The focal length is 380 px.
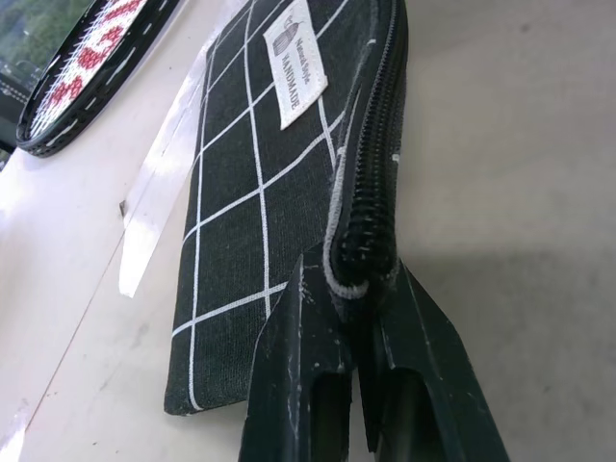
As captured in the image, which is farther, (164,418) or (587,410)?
(164,418)

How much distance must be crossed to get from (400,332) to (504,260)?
0.149ft

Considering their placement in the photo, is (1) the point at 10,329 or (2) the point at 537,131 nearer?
(2) the point at 537,131

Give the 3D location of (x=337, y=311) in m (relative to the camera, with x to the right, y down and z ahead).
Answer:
(0.005, 0.014, 0.065)

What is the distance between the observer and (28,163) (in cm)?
40.9

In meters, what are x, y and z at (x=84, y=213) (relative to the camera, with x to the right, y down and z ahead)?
(-0.164, -0.013, 0.274)

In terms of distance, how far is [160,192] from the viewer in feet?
0.724

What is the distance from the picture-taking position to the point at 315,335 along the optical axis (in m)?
0.061

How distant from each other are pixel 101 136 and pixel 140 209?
136 millimetres

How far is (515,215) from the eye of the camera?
9.6 cm

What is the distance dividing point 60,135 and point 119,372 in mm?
277

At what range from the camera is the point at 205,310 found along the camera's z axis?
0.140 meters

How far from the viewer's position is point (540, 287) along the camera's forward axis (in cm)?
8.6

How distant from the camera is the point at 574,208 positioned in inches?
3.50

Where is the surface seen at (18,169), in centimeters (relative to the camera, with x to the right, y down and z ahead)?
(-32.7, -6.9, 42.0)

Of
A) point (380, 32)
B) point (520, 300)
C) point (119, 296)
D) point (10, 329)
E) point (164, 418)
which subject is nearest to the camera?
point (520, 300)

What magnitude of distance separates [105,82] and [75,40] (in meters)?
0.222

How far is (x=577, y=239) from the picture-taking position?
0.282 ft

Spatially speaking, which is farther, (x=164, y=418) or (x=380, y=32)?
(x=164, y=418)

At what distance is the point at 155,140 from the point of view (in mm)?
257

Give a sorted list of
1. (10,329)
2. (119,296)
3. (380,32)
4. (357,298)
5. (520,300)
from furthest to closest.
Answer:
(10,329)
(119,296)
(380,32)
(520,300)
(357,298)

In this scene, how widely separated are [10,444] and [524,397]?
25.5cm

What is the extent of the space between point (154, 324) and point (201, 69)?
178 mm
